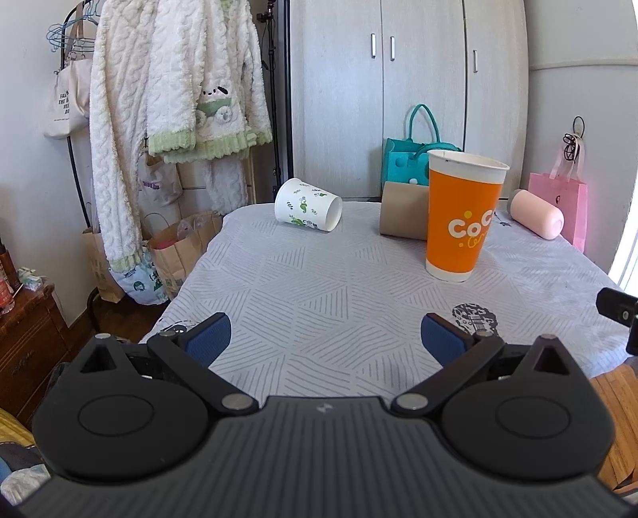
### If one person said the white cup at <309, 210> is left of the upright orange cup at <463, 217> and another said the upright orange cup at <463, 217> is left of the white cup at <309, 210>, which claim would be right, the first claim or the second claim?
The first claim

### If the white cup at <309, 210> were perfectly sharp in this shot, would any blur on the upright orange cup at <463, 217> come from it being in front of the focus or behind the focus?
In front of the focus

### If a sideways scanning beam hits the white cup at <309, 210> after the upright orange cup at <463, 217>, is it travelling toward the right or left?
Left

